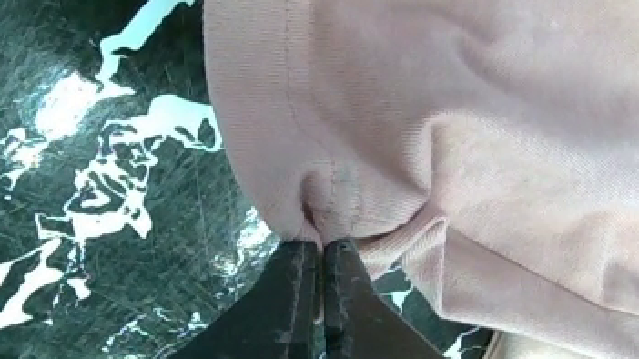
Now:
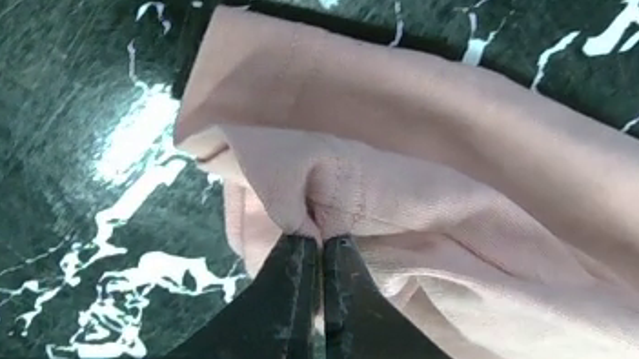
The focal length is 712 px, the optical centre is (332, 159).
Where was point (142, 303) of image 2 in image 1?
[151, 161]
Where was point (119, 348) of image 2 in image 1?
[120, 220]
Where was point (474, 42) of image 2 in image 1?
out of view
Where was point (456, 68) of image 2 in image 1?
out of view
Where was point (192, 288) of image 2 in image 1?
[209, 143]
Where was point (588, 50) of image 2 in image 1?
out of view
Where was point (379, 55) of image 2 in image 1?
out of view
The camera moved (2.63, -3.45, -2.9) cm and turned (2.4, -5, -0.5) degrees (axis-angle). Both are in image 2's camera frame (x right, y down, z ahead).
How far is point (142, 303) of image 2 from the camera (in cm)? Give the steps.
In image 1: (151, 161)
Lens distortion: small
With the camera's turn undone = (151, 161) rotated by (-2.4, 5, 0.5) degrees = (216, 189)
Shift in y = 189 − 303 = -114 px
Pixels from centre = 189 − 159 = 30 px
Depth = (focal length × move down − pixels from centre × move ahead) ÷ shift = (712 × (-3.45) − 30 × (-2.9)) ÷ (-114) = (-2456.4 − (-87)) ÷ (-114) = -2369.4 ÷ (-114) = 20.8 cm
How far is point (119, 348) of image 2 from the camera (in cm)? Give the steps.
In image 1: (120, 220)
Lens distortion: small
With the camera's turn undone = (120, 220) rotated by (-2.4, 5, 0.5) degrees = (185, 247)
Shift in y = 247 − 348 = -101 px
Pixels from centre = 247 − 159 = 88 px
Depth = (focal length × move down − pixels from centre × move ahead) ÷ shift = (712 × (-3.45) − 88 × (-2.9)) ÷ (-101) = (-2456.4 − (-255.2)) ÷ (-101) = -2201.2 ÷ (-101) = 21.8 cm
